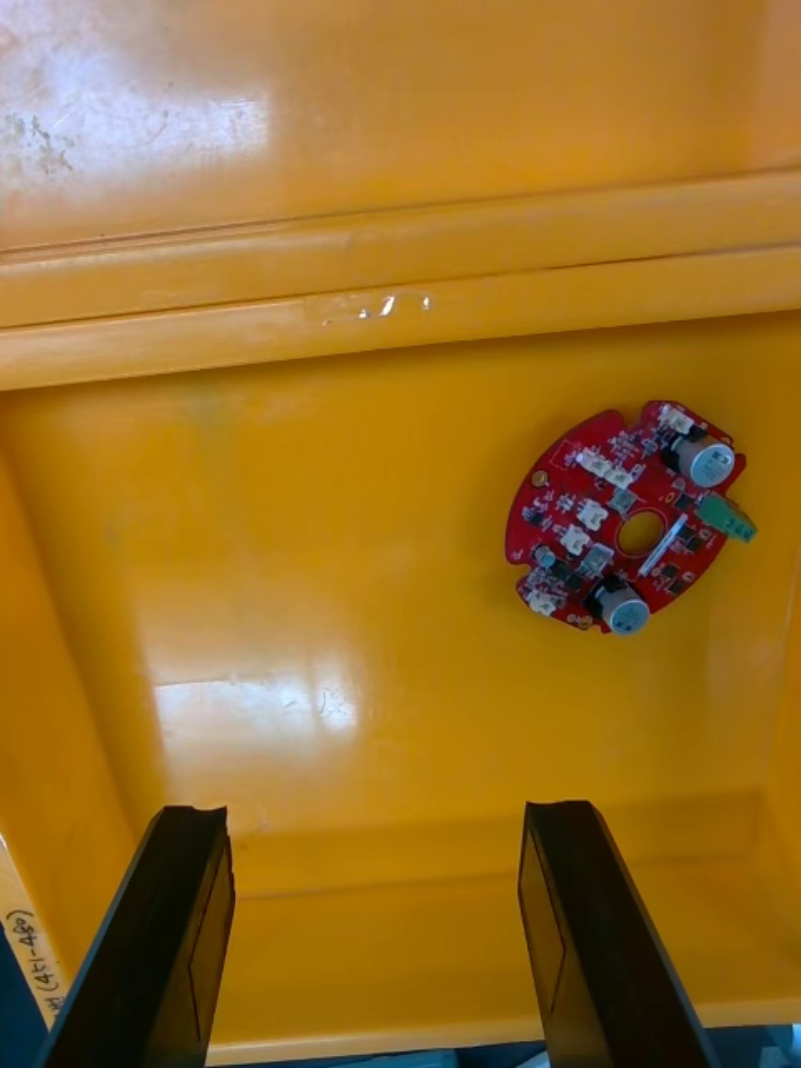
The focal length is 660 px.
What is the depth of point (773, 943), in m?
0.286
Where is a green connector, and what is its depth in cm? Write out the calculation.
Location: (713, 509)
Endpoints: (701, 501), (753, 536)
Size in pixels = √((753 - 701)² + (536 - 501)²) = 63 px
True size ≈ 2.3 cm
Distance from the camera = focal length · true size / size in pixels = 660 · 2.3 / 63 = 24.1 cm
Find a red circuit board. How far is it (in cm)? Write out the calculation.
Location: (558, 494)
Endpoints: (559, 619), (686, 407)
Size in pixels = √((686 - 559)² + (619 - 407)²) = 247 px
True size ≈ 9.1 cm
Distance from the camera = focal length · true size / size in pixels = 660 · 9.1 / 247 = 24.3 cm
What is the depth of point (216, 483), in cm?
24.5
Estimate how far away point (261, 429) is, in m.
0.238
